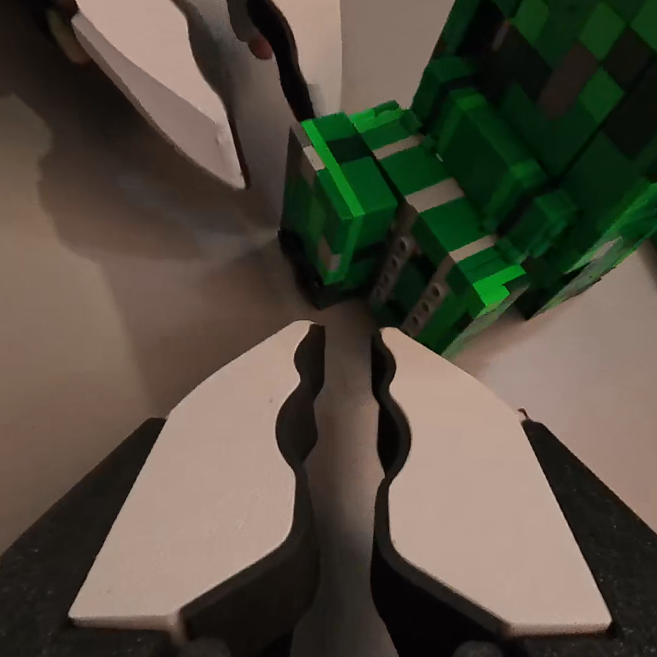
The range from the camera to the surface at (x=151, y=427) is 9.2 centimetres.
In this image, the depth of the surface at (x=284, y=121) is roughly 20.8 centimetres.
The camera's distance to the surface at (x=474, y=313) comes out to 13.0 centimetres.
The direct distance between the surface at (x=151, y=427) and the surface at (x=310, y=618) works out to 7.6 centimetres.
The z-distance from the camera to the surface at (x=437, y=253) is 13.4 centimetres.
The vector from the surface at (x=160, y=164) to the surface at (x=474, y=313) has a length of 12.4 centimetres.
